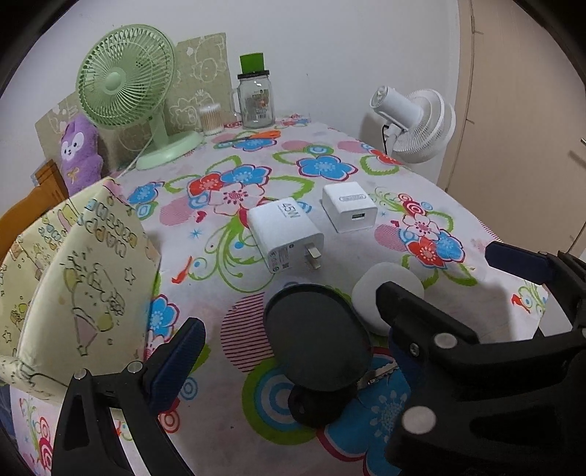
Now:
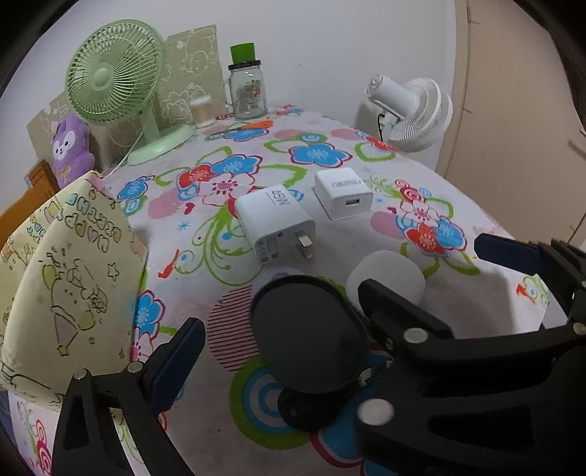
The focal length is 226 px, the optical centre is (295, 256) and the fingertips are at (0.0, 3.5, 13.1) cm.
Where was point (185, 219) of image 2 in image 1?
[197, 227]
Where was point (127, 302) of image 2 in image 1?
[142, 306]
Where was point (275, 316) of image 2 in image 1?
[288, 322]
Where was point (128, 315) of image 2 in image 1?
[143, 318]
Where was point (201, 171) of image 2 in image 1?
[211, 179]
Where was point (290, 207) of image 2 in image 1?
[300, 219]
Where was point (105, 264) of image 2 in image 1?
[123, 268]
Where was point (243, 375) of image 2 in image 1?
[255, 376]
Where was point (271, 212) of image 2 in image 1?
[283, 224]
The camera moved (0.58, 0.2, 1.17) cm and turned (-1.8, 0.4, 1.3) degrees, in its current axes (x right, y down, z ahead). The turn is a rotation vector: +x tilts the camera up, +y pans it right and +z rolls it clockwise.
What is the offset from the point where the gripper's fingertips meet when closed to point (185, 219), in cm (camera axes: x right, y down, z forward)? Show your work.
Match in image 1: (197, 227)
Lens distortion: small
Without the rotation = (197, 227) rotated by (1.8, -0.4, -1.3) degrees = (194, 222)
Disparity in x = 194 - 185 = 9 px, too small to triangulate
Depth ~ 20.7 cm
Right of the camera ~ -11.1 cm
Down from the camera ~ -3.7 cm
From the fingertips = (right, down, depth) - fingertips = (-11.1, -3.7, 20.7) - (0.0, 3.5, 13.1) = (-11.1, -7.2, 7.6) cm
Between the fingers? no
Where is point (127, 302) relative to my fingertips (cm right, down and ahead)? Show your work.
Match in image 1: (142, 306)
Lens distortion: too large to triangulate
Depth ~ 12.8 cm
Right of the camera ~ -12.2 cm
Down from the camera ~ 3.4 cm
From the fingertips = (right, down, depth) - fingertips = (-12.2, 3.4, 12.8) - (0.0, 3.5, 13.1) = (-12.2, -0.1, -0.3) cm
Between the fingers? no
